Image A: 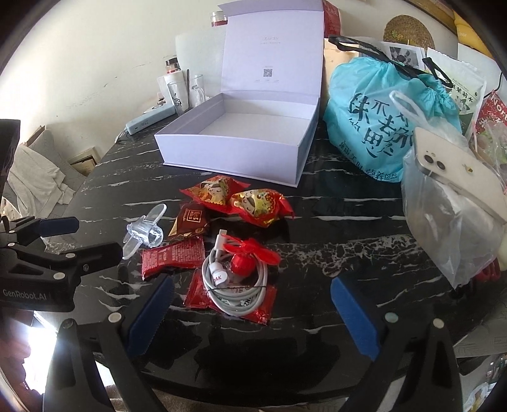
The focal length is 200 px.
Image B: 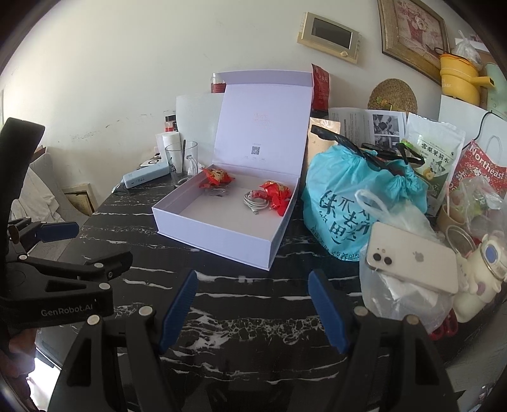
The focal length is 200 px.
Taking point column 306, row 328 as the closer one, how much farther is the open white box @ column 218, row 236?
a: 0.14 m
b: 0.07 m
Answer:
b
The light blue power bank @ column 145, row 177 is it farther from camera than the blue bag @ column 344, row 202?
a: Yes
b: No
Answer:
a
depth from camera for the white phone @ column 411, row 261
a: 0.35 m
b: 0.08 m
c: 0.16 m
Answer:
c
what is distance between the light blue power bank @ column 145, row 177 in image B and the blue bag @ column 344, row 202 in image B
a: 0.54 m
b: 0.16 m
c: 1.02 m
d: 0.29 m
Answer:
a
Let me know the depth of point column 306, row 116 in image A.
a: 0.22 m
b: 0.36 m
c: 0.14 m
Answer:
b
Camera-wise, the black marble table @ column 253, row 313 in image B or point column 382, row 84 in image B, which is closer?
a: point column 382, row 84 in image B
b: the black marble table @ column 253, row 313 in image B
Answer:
b
